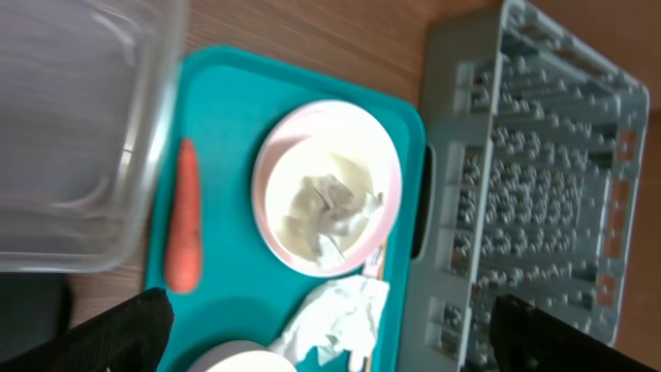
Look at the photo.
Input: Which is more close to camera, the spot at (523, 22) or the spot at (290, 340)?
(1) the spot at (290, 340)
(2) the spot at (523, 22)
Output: 1
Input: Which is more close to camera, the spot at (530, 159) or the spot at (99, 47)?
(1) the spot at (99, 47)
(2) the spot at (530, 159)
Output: 1
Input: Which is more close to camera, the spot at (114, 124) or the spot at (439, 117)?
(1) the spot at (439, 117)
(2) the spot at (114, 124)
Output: 2
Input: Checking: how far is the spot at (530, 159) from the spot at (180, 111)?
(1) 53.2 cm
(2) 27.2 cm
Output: 1
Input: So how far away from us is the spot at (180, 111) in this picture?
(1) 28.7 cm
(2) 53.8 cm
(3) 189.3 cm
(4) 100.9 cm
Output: 1
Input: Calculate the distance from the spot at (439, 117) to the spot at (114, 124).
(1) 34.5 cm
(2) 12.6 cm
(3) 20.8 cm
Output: 1
